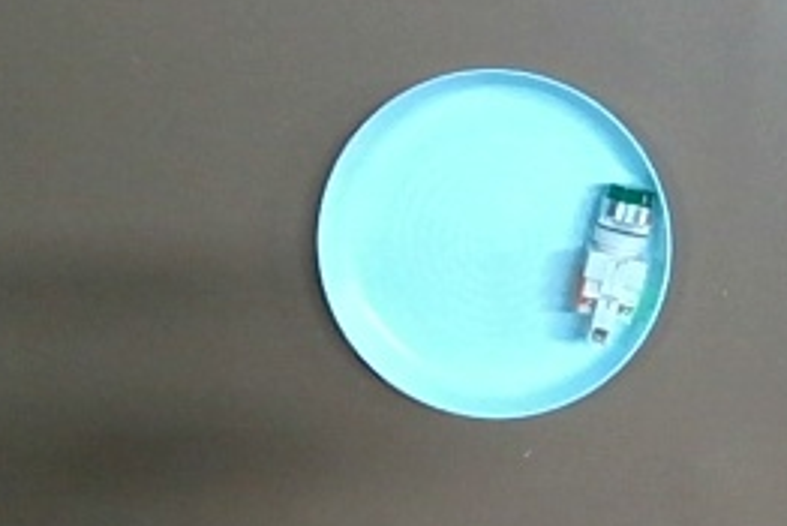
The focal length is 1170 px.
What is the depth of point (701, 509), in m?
0.649
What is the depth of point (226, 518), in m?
0.660
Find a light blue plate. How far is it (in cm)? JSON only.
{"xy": [461, 193], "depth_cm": 61.7}
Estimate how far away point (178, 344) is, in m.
0.641
